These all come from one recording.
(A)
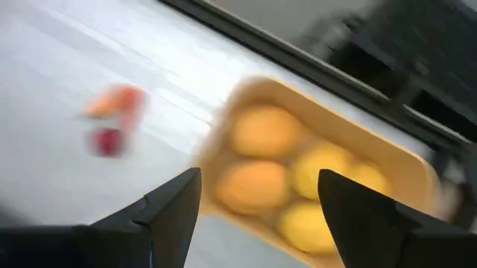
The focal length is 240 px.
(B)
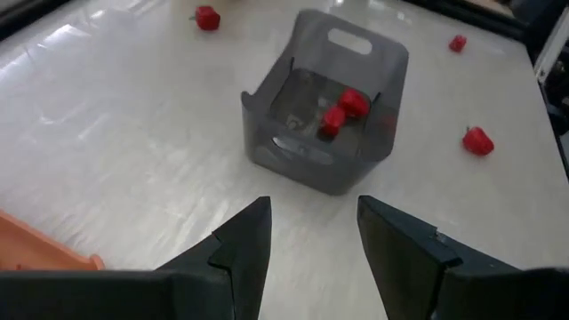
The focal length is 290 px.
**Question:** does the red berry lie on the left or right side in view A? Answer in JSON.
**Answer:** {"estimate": "left"}

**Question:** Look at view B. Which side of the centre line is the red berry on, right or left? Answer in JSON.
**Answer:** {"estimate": "right"}

